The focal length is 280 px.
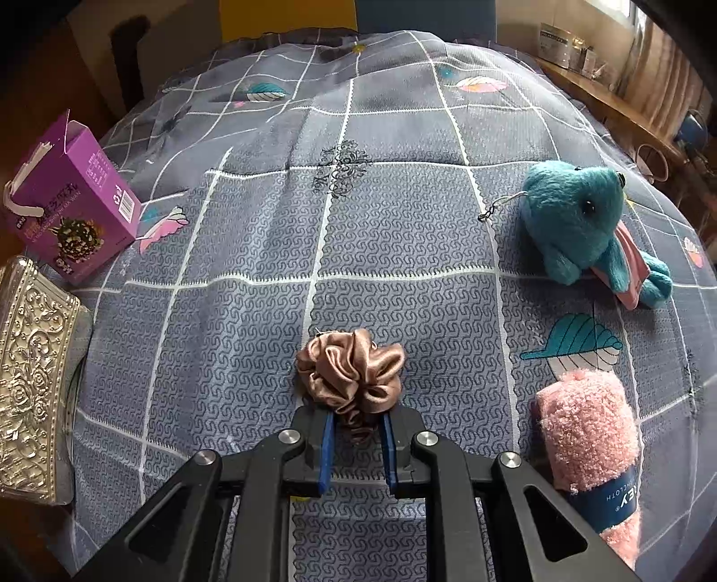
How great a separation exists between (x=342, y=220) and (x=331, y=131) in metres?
0.122

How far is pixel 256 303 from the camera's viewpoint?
5.87 inches

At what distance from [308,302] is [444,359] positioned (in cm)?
7.7

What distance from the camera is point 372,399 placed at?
0.092 meters

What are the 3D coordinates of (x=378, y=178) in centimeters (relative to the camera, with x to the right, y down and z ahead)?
(1.7, -9.8, 18.5)

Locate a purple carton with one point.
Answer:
[75, 210]

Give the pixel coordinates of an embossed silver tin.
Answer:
(31, 379)

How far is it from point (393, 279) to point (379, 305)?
18mm

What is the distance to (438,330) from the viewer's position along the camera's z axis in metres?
0.135

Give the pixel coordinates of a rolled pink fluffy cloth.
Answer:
(591, 448)

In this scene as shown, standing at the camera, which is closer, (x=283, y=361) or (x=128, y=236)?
(x=283, y=361)

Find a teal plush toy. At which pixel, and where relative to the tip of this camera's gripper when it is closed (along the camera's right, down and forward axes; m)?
(583, 223), offset (0.123, -0.085, -0.023)

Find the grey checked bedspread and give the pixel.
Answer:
(403,223)

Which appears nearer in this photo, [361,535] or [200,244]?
[361,535]

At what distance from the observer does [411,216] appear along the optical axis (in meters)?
0.167

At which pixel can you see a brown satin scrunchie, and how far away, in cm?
(352, 371), 9.5 cm

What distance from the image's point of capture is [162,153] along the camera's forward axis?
10.29 inches

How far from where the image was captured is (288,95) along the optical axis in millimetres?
319

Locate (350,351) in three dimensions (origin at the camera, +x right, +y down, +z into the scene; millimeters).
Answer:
(-2, 14, 99)

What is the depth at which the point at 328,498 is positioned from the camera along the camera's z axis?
104 mm

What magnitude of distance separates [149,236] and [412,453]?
25.7 cm

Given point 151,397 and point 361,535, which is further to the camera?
point 151,397

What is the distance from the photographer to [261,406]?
0.125 m
